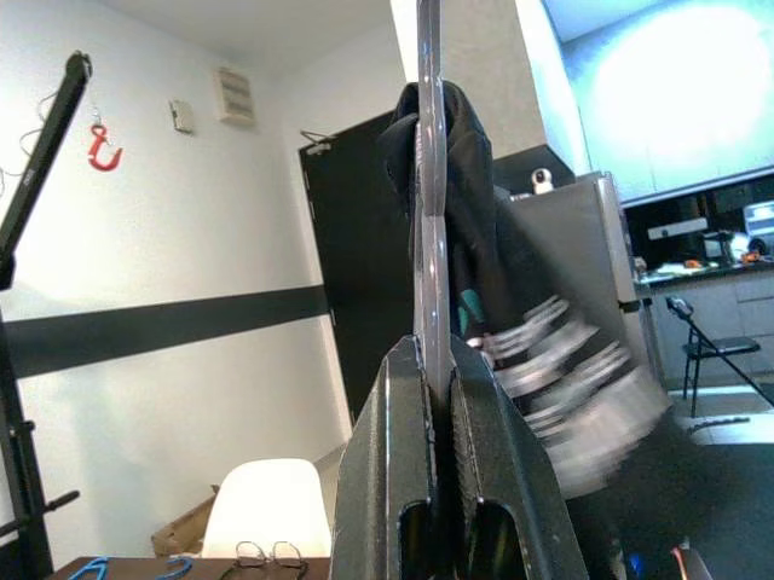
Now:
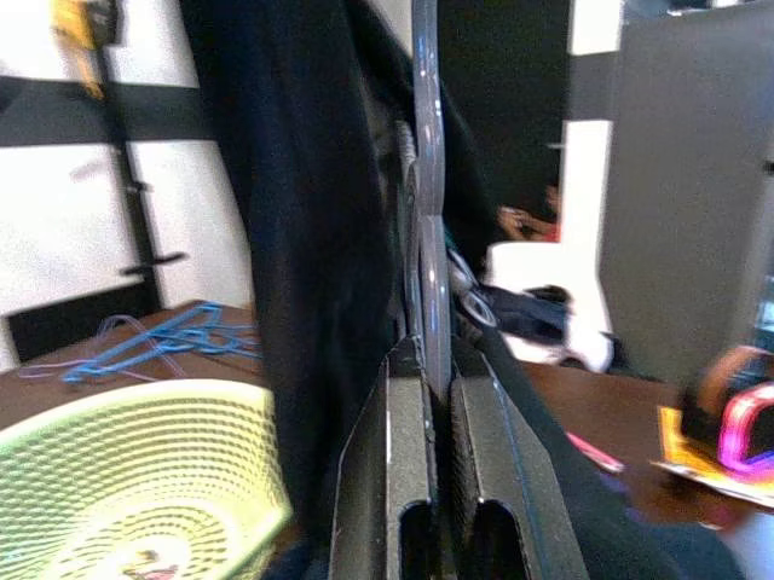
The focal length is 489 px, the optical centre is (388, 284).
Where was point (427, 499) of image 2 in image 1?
on the gripper
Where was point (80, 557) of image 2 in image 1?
out of view
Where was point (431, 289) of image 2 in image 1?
moved
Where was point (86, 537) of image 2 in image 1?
out of view
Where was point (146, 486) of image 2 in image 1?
out of view
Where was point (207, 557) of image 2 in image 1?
out of view
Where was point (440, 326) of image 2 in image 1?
moved
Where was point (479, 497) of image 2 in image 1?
on the gripper
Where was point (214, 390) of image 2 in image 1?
out of view
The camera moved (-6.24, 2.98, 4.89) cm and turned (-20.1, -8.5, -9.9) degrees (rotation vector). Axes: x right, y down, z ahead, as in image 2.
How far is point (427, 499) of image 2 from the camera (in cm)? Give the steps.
Match in image 1: it moves with the camera, so can't triangulate
Depth ≈ 6.4 cm
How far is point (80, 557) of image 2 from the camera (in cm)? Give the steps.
Match in image 1: out of view, so can't triangulate
Depth ≈ 44.5 cm
